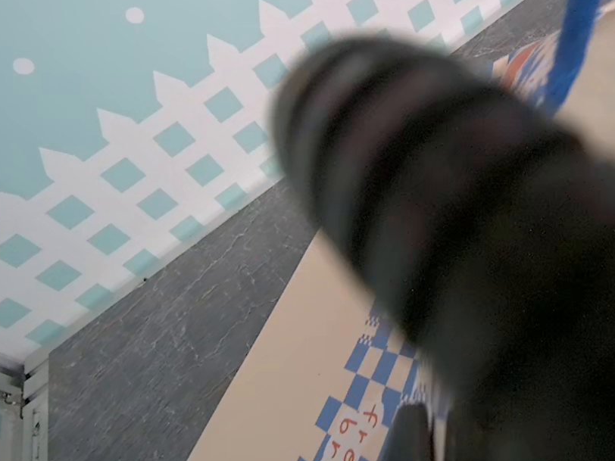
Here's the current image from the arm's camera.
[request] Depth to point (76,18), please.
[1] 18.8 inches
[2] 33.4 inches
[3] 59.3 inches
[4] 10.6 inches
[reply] 1
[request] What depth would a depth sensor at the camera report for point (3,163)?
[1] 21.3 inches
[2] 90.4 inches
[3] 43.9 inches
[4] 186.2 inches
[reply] 1
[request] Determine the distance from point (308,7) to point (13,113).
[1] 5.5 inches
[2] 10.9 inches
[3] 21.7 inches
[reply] 2
